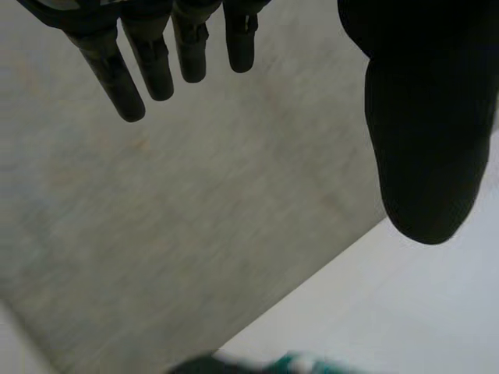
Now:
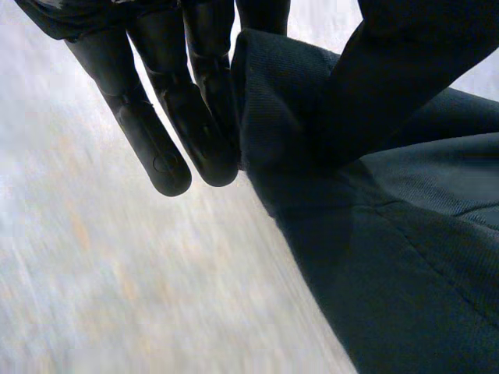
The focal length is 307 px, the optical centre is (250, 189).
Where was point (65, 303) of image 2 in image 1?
[21, 157]
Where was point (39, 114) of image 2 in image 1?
out of view
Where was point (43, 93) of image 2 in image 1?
out of view
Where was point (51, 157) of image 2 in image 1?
out of view
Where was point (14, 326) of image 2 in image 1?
out of view
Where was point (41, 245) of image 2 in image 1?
out of view
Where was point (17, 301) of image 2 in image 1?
out of view
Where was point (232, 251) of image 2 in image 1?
[210, 98]
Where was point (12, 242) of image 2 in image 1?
out of view
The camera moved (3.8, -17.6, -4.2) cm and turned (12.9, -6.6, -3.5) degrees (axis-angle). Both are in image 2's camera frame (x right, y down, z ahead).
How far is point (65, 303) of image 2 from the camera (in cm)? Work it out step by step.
Match in image 1: (21, 157)
Lens distortion: small
Corrected for the turn = (21, 157) rotated by (-12.9, 6.6, 3.5) degrees = (73, 214)
Parallax in y = 214 - 303 = -89 px
Pixels from centre = 214 - 189 = 25 px
Depth = (focal length * move down - pixels from centre * move ahead) / parallax = (307 * (-17.6) - 25 * (-4.2)) / (-89) = (-5403.2 - (-105)) / (-89) = -5298.2 / (-89) = 59.5 cm
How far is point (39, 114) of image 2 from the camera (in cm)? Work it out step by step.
Match in image 1: out of view, so can't triangulate
Depth ~ 66.7 cm
